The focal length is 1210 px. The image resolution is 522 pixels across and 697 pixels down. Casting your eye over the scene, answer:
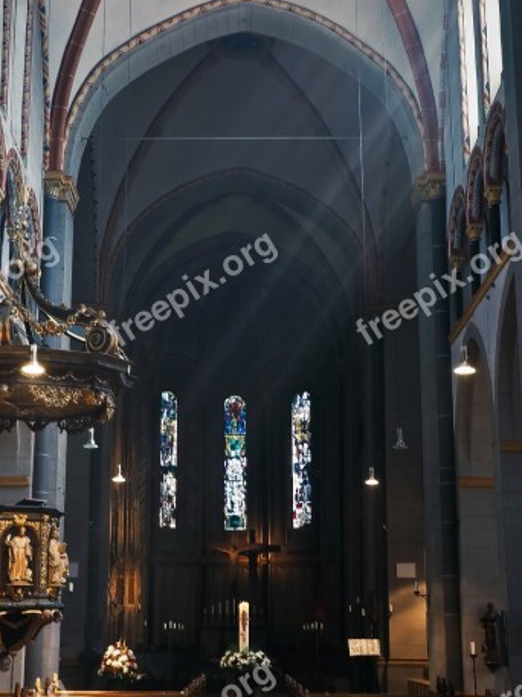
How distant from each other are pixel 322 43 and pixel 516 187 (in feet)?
32.5

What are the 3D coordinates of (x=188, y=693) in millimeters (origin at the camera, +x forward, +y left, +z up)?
(19414, 1165, -5528)

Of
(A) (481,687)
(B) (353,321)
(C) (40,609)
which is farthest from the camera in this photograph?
(B) (353,321)

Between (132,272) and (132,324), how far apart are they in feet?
9.12

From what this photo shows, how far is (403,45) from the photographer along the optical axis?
78.8 feet

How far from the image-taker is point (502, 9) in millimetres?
17038

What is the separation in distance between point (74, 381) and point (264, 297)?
28.5 metres

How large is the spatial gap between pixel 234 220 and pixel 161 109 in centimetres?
775

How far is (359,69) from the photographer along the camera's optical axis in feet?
82.1

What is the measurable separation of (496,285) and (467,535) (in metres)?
5.33

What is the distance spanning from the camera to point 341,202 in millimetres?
33129

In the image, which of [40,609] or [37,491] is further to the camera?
[37,491]

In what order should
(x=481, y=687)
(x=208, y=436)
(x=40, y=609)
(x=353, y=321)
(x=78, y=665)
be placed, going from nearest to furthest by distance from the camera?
(x=40, y=609) → (x=481, y=687) → (x=78, y=665) → (x=353, y=321) → (x=208, y=436)

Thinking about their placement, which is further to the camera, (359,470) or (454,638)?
(359,470)

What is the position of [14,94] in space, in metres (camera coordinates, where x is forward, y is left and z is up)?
(21.00, 4.31, 4.44)

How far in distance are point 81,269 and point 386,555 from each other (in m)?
10.8

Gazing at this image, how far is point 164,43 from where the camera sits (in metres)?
24.9

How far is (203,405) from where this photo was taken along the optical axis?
43.5 meters

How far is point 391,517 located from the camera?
101 feet

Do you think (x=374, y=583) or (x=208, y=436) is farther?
(x=208, y=436)

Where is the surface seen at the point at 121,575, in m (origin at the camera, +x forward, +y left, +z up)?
(37.67, 4.36, -7.08)

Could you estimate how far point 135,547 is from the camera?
130 feet

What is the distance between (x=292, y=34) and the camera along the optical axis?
2532 cm
